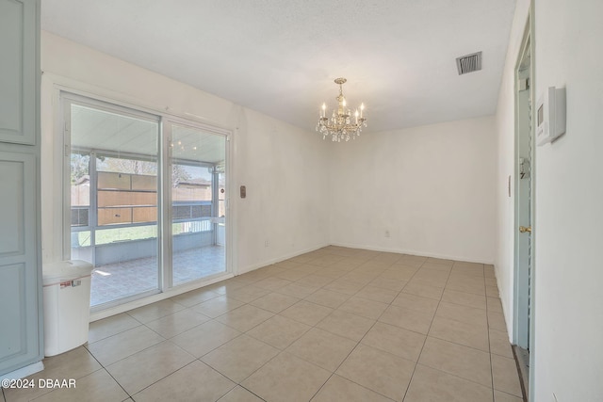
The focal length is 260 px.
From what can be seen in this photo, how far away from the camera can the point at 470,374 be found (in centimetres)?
185

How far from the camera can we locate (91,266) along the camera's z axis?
230cm

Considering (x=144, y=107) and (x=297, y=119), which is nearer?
(x=144, y=107)

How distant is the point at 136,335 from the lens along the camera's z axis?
2.38 meters

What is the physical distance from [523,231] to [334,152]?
4794mm

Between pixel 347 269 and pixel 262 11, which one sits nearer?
pixel 262 11

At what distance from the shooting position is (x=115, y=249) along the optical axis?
299 centimetres

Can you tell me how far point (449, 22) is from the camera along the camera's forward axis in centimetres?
219

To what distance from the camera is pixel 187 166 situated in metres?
3.58

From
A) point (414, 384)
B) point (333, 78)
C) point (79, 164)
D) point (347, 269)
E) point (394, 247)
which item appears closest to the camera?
point (414, 384)

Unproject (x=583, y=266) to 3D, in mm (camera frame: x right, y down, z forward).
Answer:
(802, 187, 727)

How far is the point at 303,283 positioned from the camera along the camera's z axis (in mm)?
3768

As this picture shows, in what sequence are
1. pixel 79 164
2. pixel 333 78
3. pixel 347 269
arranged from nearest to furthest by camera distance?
1. pixel 79 164
2. pixel 333 78
3. pixel 347 269

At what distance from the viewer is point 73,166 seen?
2.55 meters

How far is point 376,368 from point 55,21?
12.8 ft

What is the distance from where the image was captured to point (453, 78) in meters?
3.21

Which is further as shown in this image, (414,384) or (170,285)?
(170,285)

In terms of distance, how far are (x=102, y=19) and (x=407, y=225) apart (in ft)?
18.3

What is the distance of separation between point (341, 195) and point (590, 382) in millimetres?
5753

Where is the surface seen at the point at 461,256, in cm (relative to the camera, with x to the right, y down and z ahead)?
(310, 108, 496)

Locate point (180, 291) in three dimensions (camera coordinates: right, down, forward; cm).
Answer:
(-161, 120, 339)

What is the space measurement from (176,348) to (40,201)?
5.09 feet

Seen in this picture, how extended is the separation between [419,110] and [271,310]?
3.95 m
